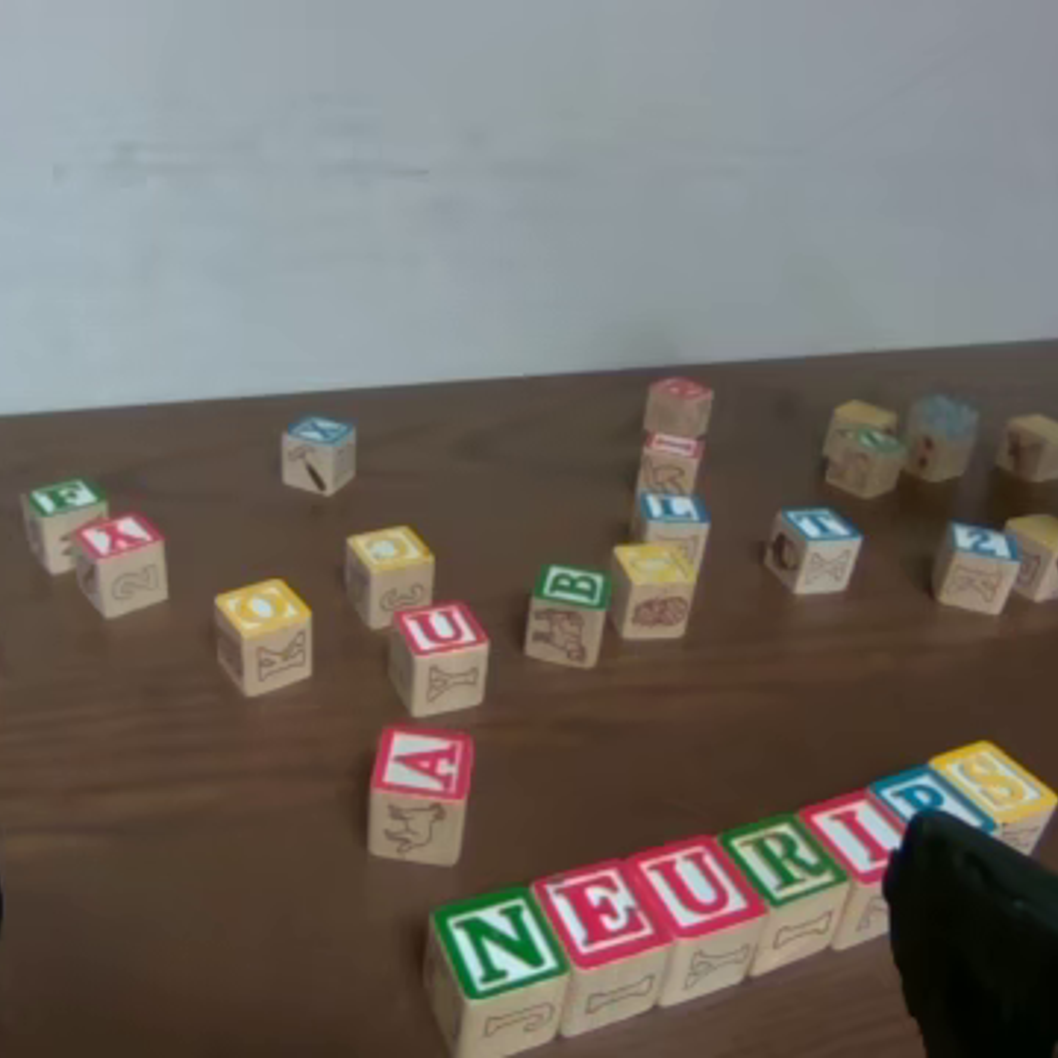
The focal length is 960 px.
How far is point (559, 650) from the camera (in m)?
0.40
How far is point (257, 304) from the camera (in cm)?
59.8
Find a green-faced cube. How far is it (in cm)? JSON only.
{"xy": [498, 974], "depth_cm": 24.0}
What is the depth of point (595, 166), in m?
0.63
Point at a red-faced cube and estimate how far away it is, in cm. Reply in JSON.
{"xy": [700, 897], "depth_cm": 26.5}
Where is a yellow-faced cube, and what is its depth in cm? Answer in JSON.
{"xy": [386, 556], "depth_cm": 40.7}
